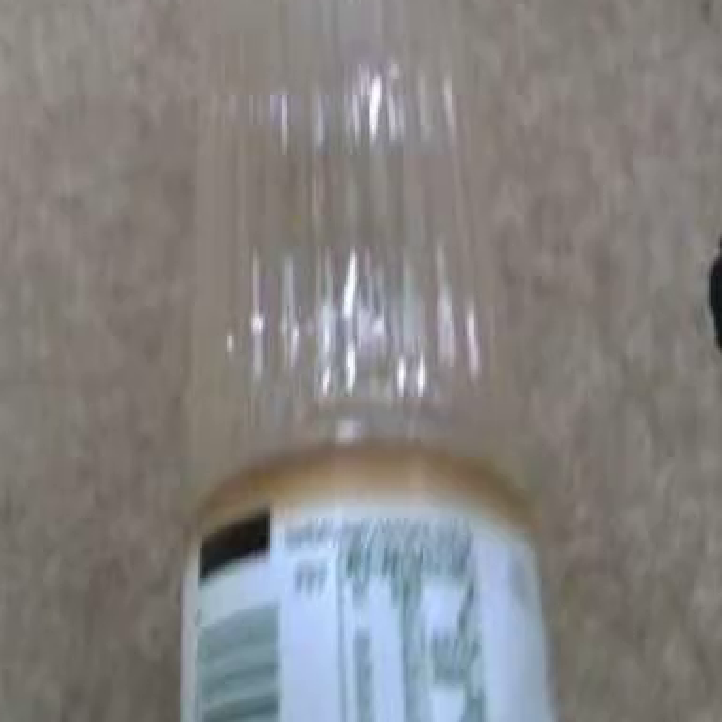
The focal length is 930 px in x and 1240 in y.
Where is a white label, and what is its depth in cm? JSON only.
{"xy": [367, 709], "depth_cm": 10.9}
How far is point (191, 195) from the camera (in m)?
0.194
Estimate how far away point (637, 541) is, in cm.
17.4
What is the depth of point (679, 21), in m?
0.231
